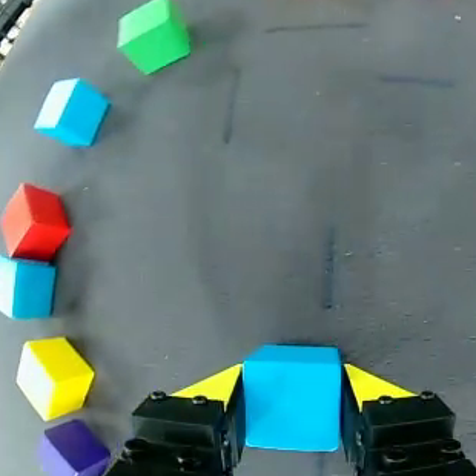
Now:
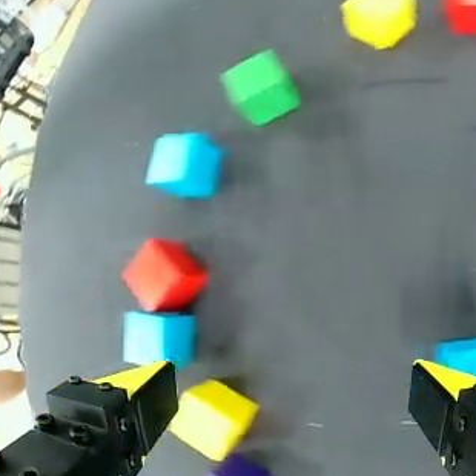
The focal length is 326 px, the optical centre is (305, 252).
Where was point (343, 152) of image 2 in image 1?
[219, 100]
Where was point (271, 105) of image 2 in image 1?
[160, 50]
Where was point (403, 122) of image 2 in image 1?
[297, 68]
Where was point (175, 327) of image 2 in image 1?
[31, 276]
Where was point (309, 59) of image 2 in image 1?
[221, 5]
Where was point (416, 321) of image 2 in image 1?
[262, 310]
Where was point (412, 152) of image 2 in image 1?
[298, 102]
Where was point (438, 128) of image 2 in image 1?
[340, 76]
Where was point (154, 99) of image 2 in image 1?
[80, 48]
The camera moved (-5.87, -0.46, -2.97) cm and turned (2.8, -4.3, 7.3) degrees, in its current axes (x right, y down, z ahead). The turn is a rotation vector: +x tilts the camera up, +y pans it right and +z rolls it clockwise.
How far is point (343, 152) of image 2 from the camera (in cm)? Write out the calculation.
Match in image 1: (219, 100)
Lens distortion: too large to triangulate
Depth by eye ≈ 17.3 cm
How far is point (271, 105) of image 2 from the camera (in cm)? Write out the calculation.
Match in image 1: (160, 50)
Lens distortion: too large to triangulate
Depth by eye ≈ 17.2 cm
